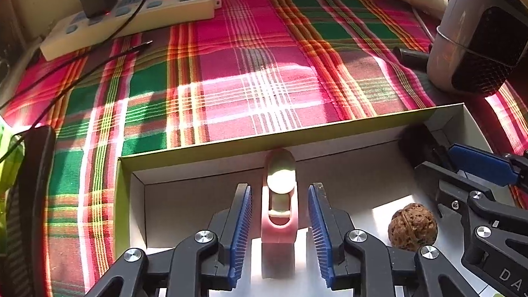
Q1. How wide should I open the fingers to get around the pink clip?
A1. 17 millimetres

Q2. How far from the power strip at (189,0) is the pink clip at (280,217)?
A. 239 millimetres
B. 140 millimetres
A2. A

